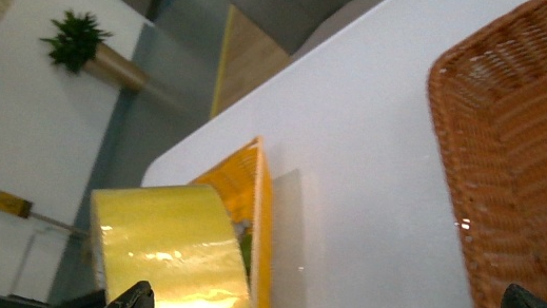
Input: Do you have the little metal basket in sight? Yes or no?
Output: no
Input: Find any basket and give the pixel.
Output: (546, 176)
